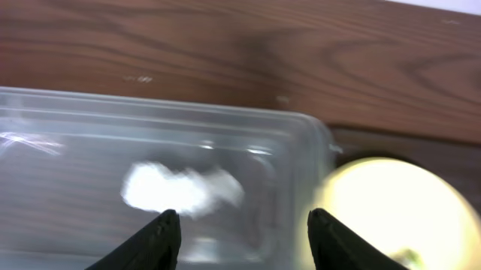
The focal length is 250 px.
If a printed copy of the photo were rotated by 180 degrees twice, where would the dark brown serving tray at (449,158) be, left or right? right
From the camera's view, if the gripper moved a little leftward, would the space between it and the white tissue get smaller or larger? smaller
